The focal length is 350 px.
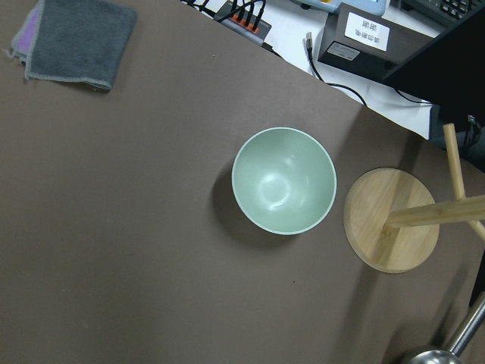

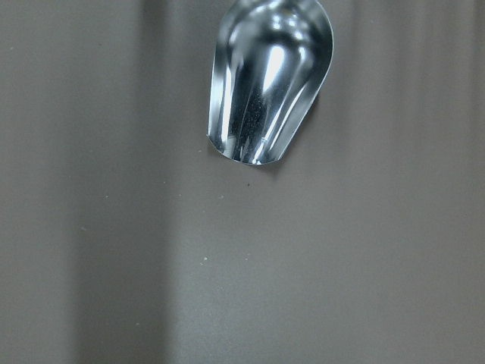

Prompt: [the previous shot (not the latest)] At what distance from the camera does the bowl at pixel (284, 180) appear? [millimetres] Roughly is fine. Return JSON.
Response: {"result_mm": 473}

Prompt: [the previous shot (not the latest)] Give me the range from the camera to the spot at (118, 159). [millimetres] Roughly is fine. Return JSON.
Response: {"result_mm": 447}

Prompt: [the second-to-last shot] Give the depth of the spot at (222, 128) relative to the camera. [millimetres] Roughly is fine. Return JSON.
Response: {"result_mm": 483}

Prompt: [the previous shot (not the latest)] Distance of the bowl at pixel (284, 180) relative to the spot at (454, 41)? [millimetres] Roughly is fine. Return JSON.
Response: {"result_mm": 259}

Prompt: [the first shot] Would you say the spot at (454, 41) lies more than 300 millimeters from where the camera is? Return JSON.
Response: {"result": true}

